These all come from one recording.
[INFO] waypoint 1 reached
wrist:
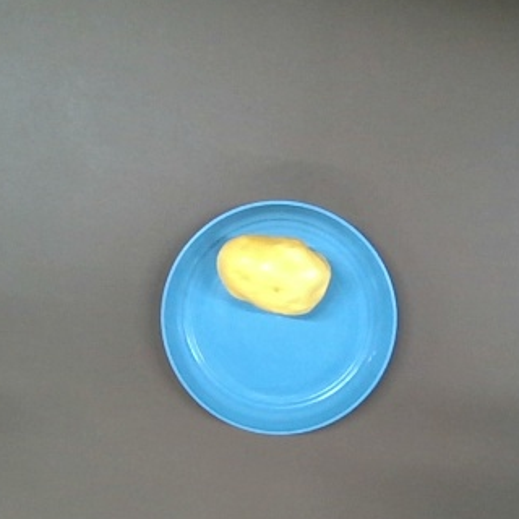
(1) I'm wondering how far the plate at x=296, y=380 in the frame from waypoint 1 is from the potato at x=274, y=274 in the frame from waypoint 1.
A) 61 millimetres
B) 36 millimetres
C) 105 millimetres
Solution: C) 105 millimetres
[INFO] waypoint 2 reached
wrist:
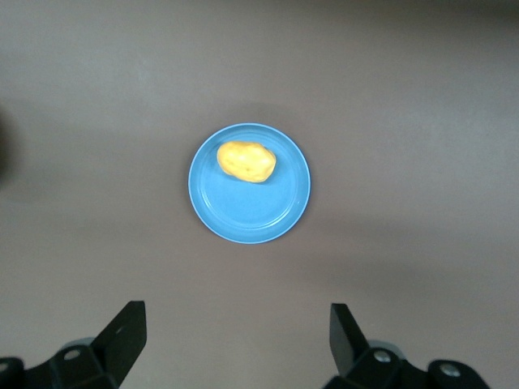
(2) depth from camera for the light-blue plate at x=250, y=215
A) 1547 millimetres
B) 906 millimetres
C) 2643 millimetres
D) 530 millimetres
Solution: D) 530 millimetres
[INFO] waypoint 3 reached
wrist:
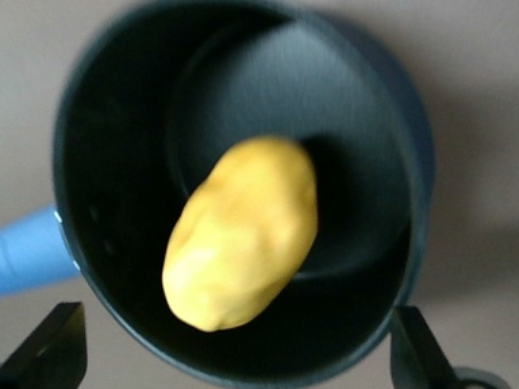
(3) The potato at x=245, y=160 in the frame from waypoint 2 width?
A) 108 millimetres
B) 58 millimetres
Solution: B) 58 millimetres
